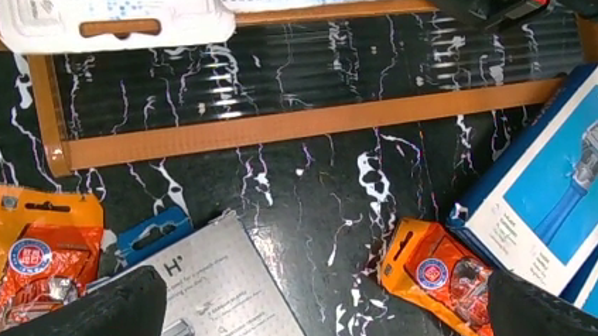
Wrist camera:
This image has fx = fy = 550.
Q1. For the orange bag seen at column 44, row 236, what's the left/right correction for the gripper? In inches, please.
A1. 7.7 left

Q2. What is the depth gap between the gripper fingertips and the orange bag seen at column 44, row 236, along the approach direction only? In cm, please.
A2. 14.2

